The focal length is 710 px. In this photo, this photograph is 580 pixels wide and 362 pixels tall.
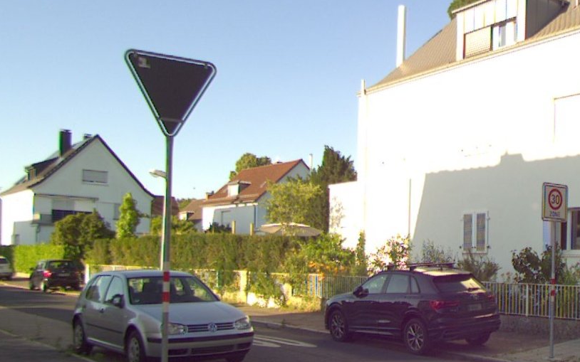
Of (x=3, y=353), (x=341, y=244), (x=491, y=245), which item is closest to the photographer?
(x=3, y=353)

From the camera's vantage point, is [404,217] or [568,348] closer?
[568,348]

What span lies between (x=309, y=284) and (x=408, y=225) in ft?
12.5

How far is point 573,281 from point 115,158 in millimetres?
58464

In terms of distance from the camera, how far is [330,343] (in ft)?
47.7

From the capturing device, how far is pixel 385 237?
24.5 meters

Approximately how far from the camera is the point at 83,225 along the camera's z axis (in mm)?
46546

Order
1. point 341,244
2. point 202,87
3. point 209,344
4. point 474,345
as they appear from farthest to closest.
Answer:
point 341,244
point 474,345
point 209,344
point 202,87

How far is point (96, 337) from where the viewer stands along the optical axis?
44.3 feet

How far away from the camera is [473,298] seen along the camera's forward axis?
12.8 meters

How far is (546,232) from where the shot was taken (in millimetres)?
17837

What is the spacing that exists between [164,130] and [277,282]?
17.2 m

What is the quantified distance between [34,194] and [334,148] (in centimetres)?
2757

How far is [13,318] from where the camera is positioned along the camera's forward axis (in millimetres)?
20408

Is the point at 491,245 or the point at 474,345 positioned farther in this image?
the point at 491,245

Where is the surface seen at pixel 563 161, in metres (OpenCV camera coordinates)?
(7.23, -0.55, 17.98)

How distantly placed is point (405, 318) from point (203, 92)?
745cm

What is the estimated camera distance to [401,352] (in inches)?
517

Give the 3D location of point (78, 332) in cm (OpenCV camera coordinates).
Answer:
(-354, 252, 1273)

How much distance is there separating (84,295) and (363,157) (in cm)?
1483

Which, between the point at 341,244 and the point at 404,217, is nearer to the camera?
the point at 404,217

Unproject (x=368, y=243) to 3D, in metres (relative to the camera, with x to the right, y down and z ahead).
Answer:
(2.80, 2.16, 25.39)

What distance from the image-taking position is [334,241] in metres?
29.0
